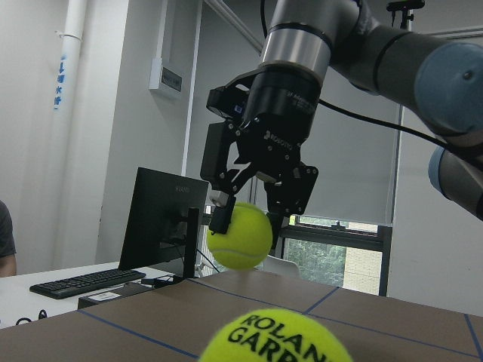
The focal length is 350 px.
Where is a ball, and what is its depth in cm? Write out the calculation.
Pixel: (242, 248)
Opposite edges: (218, 261), (266, 216)
Size in pixels = √((266 - 218)² + (261 - 216)²) = 66 px
Real size ≈ 6.2 cm
Depth = focal length × real size / size in pixels = 350 × 6.2 / 66 = 32.9 cm
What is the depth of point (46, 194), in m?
2.437
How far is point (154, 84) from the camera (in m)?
2.715
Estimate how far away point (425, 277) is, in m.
2.266
